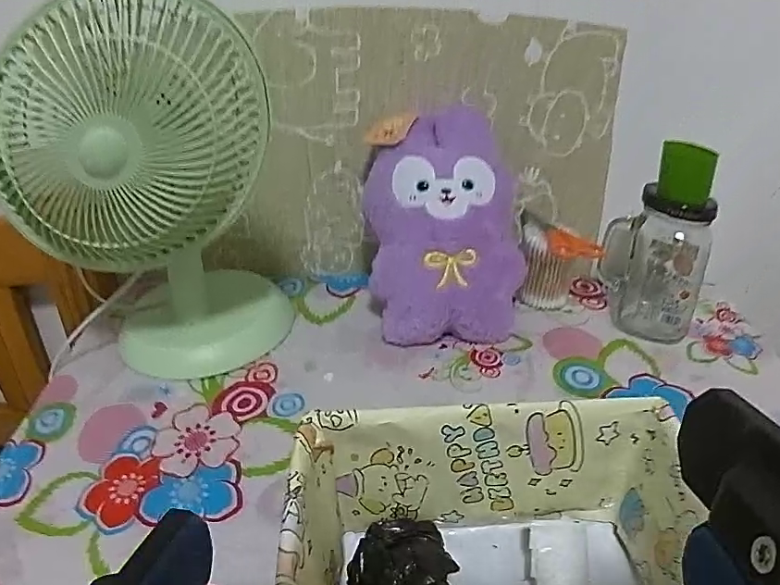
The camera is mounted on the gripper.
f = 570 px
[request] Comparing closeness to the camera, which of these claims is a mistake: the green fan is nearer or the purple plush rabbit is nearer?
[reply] the purple plush rabbit is nearer
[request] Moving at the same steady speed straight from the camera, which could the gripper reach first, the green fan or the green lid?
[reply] the green fan
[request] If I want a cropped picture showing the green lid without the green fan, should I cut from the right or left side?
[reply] left
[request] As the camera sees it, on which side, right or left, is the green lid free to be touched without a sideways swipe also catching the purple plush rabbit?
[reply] right
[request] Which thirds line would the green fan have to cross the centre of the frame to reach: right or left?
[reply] right
